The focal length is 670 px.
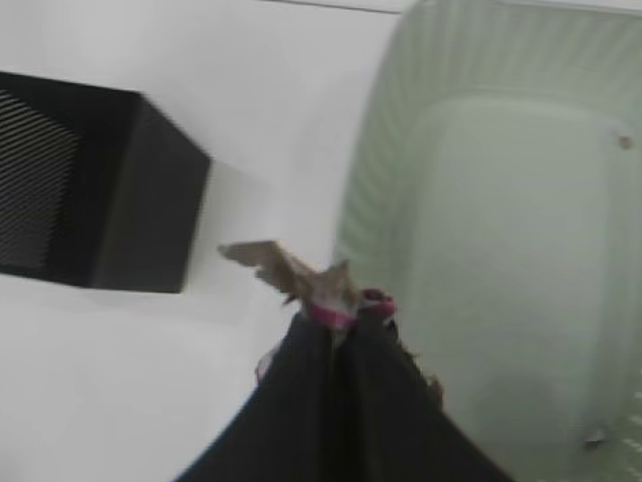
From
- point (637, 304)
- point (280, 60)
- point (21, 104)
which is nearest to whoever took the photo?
point (21, 104)

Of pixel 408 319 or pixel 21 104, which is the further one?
pixel 408 319

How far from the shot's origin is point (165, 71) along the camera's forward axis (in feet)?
1.167

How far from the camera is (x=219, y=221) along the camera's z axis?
344 mm

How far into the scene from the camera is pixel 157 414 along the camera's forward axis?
1.097ft

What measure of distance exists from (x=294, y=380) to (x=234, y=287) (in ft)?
0.816

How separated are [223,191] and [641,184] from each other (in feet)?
0.680

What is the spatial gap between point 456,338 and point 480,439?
0.047m

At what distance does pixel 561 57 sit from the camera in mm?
297

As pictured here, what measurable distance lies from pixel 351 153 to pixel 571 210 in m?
0.137

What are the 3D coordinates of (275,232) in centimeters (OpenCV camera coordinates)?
(-2.3, -0.5, 34.0)

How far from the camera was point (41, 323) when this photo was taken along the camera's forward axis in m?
0.344

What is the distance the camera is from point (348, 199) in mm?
257

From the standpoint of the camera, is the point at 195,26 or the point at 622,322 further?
the point at 195,26

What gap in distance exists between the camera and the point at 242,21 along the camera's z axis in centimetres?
35.5

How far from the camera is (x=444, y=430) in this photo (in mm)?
81

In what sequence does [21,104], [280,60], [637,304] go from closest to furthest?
[21,104], [637,304], [280,60]

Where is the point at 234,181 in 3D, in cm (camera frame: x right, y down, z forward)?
(-4.5, -3.1, 34.5)

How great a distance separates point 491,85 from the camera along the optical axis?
0.327 m

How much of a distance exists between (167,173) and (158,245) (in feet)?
0.106

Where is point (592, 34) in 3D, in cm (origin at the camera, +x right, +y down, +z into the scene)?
(11.5, -8.7, 27.5)

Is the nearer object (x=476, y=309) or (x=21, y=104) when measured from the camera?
(x=21, y=104)

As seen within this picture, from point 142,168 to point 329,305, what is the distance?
0.509ft
